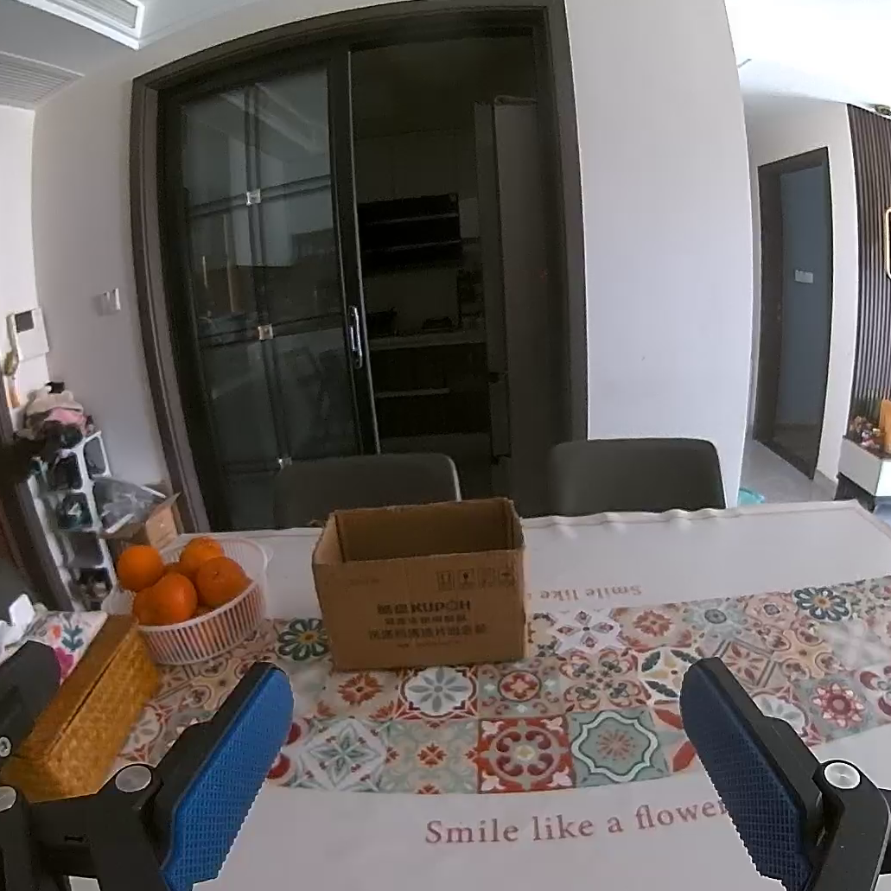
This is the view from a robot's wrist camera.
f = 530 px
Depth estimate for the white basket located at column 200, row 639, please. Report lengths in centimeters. Approximately 61.5 centimeters.
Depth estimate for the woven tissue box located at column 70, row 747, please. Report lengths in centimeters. Approximately 38.8 centimeters.
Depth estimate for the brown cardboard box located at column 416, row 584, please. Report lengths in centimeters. Approximately 56.7 centimeters.
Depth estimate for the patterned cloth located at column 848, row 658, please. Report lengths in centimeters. Approximately 55.4 centimeters.
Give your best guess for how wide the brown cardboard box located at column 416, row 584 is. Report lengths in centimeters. The brown cardboard box located at column 416, row 584: about 22.8 centimeters.
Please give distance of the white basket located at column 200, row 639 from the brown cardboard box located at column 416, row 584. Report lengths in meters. Approximately 0.315 meters.
